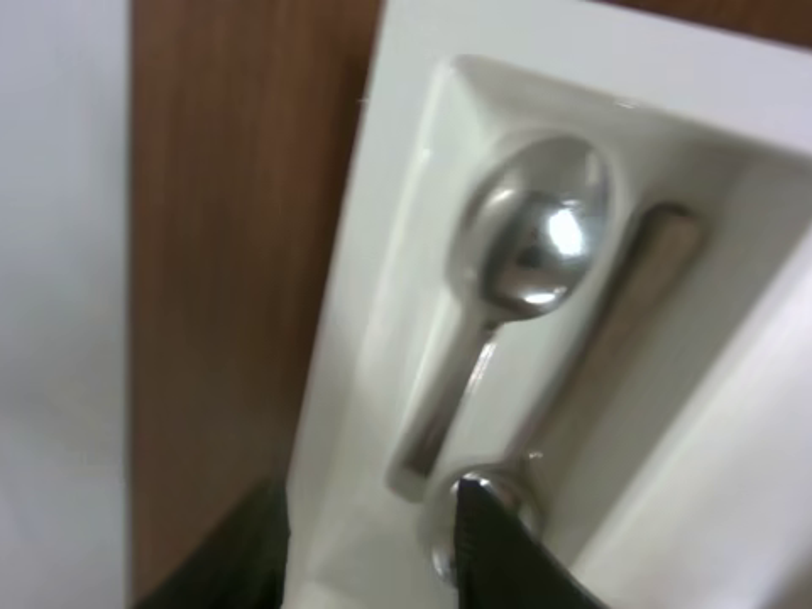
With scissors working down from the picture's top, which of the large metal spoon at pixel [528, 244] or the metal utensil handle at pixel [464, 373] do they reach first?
the large metal spoon
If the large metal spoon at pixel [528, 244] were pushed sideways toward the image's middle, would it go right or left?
left
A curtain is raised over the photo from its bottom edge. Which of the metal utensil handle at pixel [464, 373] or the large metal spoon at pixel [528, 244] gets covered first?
the metal utensil handle
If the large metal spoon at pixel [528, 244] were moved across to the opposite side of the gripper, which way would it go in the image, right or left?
left
